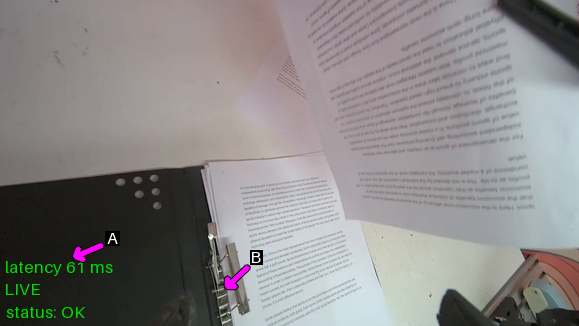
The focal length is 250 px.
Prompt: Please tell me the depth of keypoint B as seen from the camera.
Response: The depth is 10.8 inches.

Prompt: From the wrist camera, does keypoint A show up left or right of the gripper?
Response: I'd say left.

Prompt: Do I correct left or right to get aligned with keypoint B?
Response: Left, no doubt.

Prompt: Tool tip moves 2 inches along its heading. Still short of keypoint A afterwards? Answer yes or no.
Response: Yes.

